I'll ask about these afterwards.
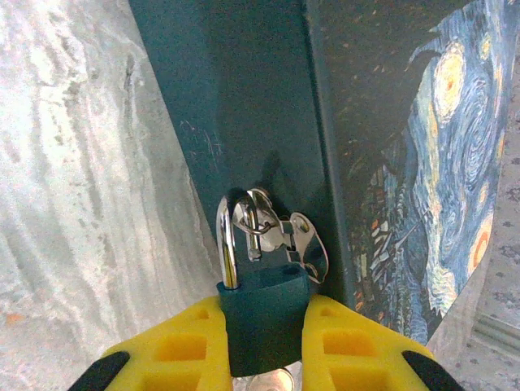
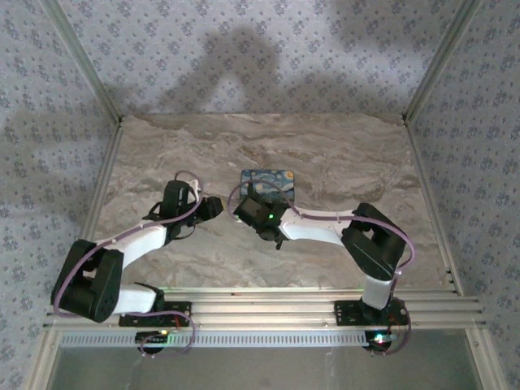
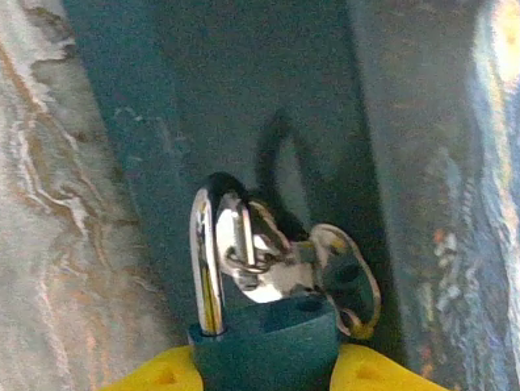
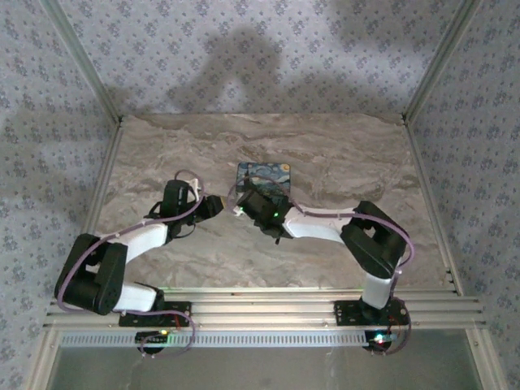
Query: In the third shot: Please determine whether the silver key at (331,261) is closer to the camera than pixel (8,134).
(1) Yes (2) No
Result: (1)
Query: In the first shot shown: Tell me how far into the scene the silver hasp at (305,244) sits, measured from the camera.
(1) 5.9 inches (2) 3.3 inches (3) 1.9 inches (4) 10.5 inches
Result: (2)
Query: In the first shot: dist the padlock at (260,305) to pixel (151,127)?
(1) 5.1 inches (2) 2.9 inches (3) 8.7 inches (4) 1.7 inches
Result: (2)
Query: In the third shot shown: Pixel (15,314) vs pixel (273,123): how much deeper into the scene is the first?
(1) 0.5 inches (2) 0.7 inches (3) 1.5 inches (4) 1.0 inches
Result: (3)
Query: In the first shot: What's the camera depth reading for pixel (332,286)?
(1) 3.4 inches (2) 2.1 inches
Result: (1)
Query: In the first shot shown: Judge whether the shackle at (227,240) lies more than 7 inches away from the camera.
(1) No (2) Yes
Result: (1)
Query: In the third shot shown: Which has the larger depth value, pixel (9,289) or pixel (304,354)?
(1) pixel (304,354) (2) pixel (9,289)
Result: (2)
